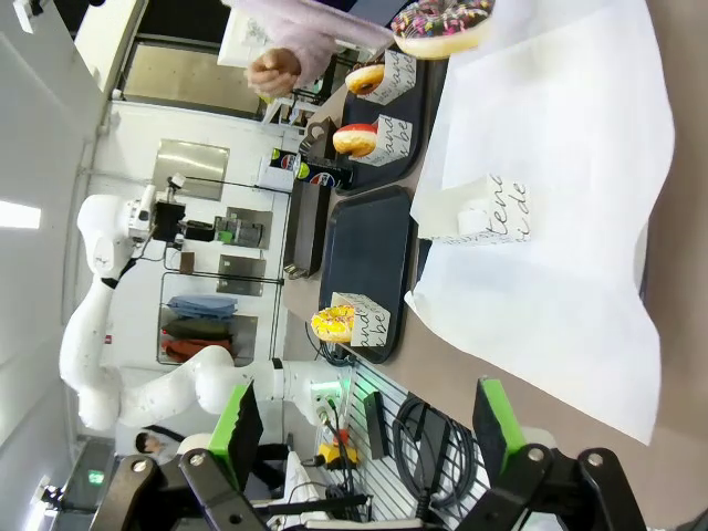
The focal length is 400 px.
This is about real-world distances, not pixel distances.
The segment joining the spot at pixel <635, 461> and the spot at pixel <52, 346> has a length of 140.1 in.
Between the spot at pixel <635, 461> and the spot at pixel <149, 306>, the one more in the foreground is the spot at pixel <635, 461>.
The depth at the spot at pixel <447, 343> is 17.0 in.
Measured point to point, the spot at pixel <631, 70> and the spot at pixel <149, 306> are 142.8 in apart.
The spot at pixel <52, 346> has a depth from the camera of 103.0 in.
Of the spot at pixel <631, 70> and the spot at pixel <382, 483>, the one farther from the camera is the spot at pixel <382, 483>.
The spot at pixel <447, 343> and the spot at pixel <382, 483> are 19.3 in apart.
The range from the camera to the spot at pixel <438, 379> is 17.5 in.
